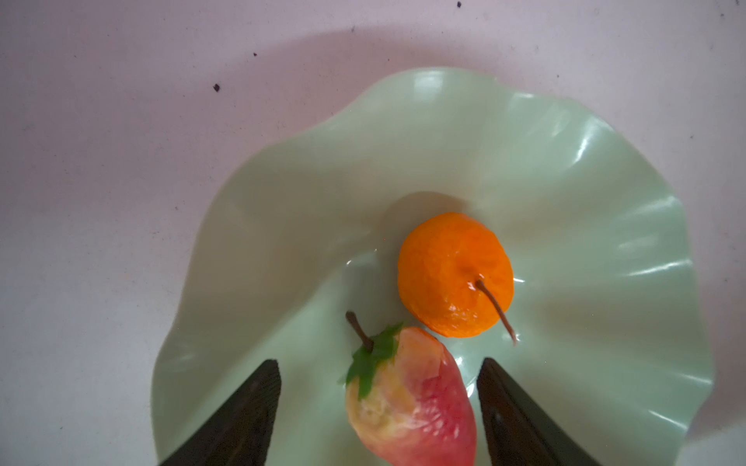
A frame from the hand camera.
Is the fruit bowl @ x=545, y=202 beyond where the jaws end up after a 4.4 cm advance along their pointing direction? yes
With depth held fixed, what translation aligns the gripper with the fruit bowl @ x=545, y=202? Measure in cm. right: 8.8, up: 3.9
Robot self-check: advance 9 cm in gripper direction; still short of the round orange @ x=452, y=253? no
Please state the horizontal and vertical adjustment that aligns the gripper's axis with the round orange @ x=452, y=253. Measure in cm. right: 3.6, up: 2.5
